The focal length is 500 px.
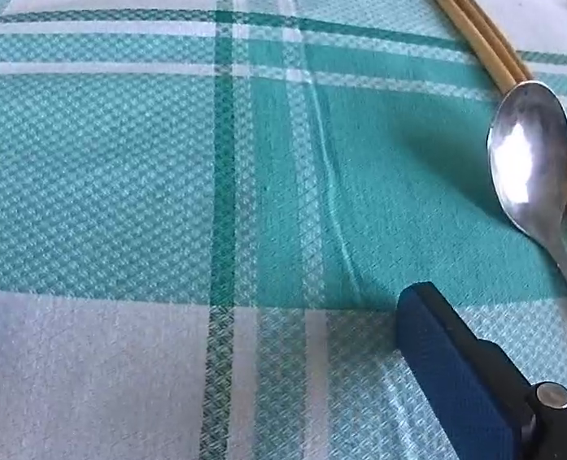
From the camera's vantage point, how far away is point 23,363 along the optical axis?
99mm

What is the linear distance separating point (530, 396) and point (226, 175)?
90mm

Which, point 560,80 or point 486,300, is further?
point 560,80

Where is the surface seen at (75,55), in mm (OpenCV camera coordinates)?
(-64, -54, 140)

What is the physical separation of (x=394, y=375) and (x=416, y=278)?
0.026 metres

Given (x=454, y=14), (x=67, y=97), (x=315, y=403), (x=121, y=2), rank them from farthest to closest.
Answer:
(x=454, y=14) → (x=121, y=2) → (x=67, y=97) → (x=315, y=403)

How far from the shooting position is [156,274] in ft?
0.375

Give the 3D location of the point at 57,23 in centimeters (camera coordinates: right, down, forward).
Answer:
(-7.4, -6.8, 14.5)

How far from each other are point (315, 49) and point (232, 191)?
6.1 centimetres

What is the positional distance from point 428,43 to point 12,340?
0.160 m

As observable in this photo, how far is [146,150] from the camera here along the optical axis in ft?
0.425

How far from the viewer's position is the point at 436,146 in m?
0.146

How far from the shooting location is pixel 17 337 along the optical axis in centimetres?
10.1

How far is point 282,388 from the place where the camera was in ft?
0.352

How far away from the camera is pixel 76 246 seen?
0.113 m

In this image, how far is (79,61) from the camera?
140 millimetres

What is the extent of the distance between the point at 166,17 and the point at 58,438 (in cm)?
13.1

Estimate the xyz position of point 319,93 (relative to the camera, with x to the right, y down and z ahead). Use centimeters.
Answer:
(1.2, -4.1, 14.8)

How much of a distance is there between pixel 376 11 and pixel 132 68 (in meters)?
0.092

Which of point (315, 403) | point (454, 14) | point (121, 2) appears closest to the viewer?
point (315, 403)

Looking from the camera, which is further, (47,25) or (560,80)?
(560,80)

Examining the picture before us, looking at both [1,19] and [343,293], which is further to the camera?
[1,19]

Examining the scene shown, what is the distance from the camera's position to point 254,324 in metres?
0.113
